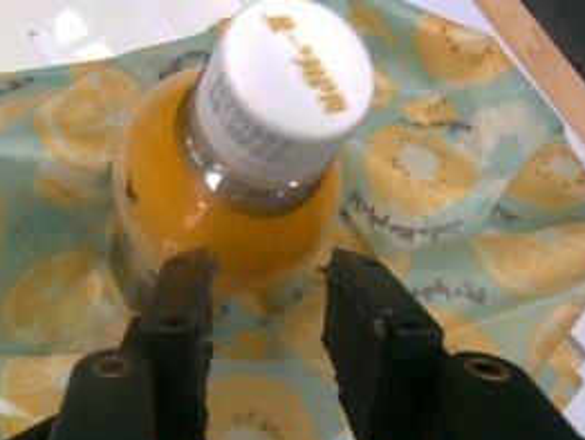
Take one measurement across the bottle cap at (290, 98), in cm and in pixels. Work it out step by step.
Physical size ≈ 2.8 cm
Opposite edges: (217, 43), (346, 140)
Size in pixels = sqrt((346 - 217)^2 + (140 - 43)^2) = 161 px
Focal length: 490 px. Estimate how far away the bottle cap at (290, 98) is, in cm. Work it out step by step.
Depth = focal length * physical size / size in pixels = 490 * 2.8 / 161 = 8.5 cm
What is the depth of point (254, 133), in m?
0.086
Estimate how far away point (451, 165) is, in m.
0.207
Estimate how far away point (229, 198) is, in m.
0.107
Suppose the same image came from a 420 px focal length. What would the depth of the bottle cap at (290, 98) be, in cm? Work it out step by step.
Depth = focal length * physical size / size in pixels = 420 * 2.8 / 161 = 7.3 cm
